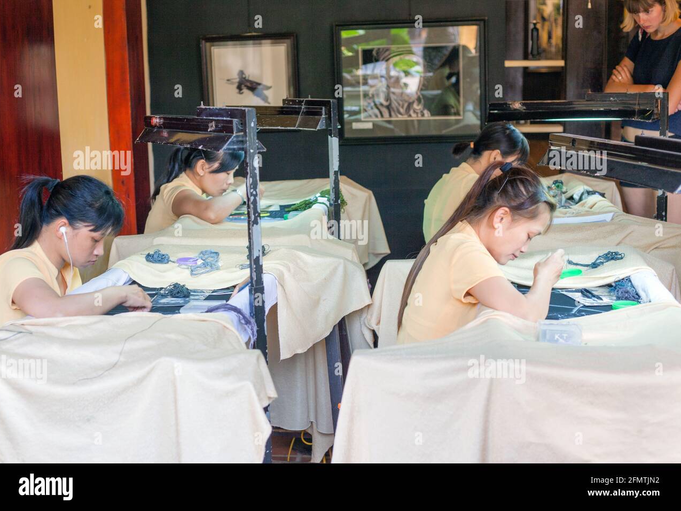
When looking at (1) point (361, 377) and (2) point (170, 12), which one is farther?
(2) point (170, 12)

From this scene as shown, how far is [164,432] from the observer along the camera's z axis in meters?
1.53

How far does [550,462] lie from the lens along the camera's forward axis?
4.82ft

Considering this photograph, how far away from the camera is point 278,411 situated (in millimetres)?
2941

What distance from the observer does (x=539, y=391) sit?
1.45 m

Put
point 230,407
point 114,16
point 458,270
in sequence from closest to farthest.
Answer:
point 230,407
point 458,270
point 114,16

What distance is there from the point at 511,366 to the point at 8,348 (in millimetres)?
1016

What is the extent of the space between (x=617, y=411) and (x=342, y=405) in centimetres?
52

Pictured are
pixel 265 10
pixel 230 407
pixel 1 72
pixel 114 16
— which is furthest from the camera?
pixel 265 10

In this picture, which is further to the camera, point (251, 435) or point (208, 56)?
point (208, 56)

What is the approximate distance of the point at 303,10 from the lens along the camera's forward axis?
222 inches

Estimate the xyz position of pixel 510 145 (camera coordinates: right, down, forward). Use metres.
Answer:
(0.78, -0.50, 3.57)

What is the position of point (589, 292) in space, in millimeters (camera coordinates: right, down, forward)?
(747, 111, 2333)

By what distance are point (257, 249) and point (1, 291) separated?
0.66 meters

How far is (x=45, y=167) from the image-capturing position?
12.8 ft

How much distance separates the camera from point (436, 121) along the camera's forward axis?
5704mm

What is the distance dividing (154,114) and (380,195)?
1.84m

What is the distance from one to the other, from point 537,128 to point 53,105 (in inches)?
141

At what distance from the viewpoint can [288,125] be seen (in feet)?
10.2

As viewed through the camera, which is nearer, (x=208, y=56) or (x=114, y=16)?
(x=114, y=16)

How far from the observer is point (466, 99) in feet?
18.6

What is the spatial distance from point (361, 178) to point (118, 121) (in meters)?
1.86

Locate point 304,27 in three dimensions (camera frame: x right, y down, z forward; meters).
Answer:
(-0.26, -1.66, 5.66)
